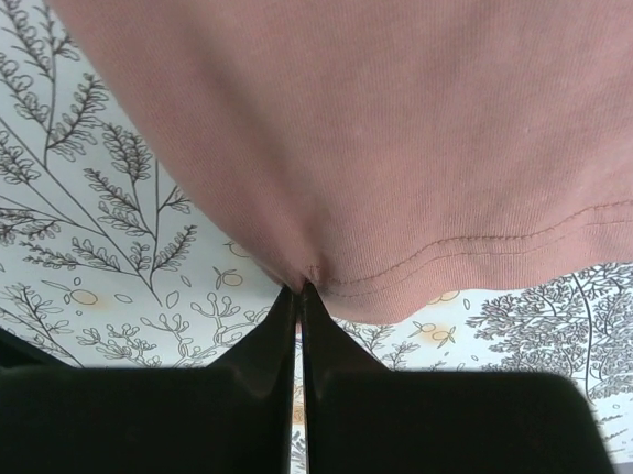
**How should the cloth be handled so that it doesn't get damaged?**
Hold it gently by the edge and lift it slowly so the fabric isn't stretched or torn.

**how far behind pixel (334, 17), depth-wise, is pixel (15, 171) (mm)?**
21 mm

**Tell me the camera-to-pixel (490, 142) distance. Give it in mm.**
110 mm

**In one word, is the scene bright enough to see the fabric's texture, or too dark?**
Bright

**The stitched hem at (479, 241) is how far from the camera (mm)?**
133 mm

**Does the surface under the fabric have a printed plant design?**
Yes, the pale surface is printed with line drawings of branches and leaves.

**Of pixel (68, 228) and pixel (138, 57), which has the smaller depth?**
pixel (138, 57)

